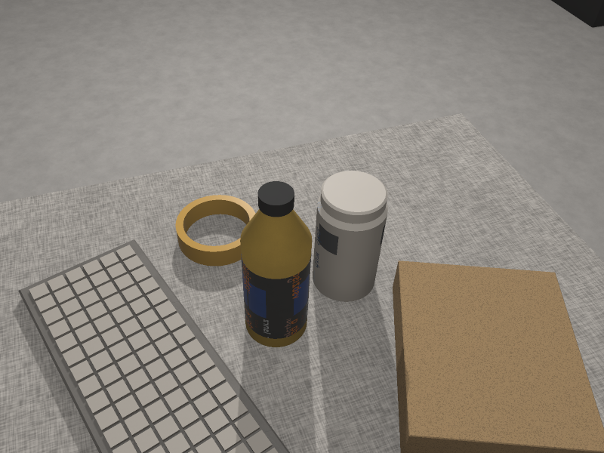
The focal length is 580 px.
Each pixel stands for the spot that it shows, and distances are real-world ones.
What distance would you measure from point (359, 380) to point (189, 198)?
0.320 meters

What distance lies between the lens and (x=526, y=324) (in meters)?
0.550

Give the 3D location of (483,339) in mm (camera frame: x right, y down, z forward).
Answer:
(168, 105, 537)

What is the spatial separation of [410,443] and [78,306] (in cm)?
34.6

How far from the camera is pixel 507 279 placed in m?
0.589

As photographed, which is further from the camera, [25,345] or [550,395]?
[25,345]

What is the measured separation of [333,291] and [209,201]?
0.194 m

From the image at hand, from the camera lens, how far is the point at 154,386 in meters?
0.527

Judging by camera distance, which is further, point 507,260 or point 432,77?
point 432,77

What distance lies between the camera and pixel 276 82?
256.2 centimetres

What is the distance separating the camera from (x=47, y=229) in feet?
2.236

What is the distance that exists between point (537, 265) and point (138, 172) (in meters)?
1.690

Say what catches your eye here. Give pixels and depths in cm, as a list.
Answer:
- bottle (275, 268): 49.2 cm
- jar (349, 235): 54.1 cm
- keyboard (142, 362): 54.1 cm

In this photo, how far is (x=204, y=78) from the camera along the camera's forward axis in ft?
8.431

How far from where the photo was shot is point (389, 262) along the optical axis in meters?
0.662

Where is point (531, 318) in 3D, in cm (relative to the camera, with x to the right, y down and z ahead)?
(22.0, 8.8, 55.6)

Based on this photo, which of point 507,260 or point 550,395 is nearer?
point 550,395

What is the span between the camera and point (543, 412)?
19.15 inches
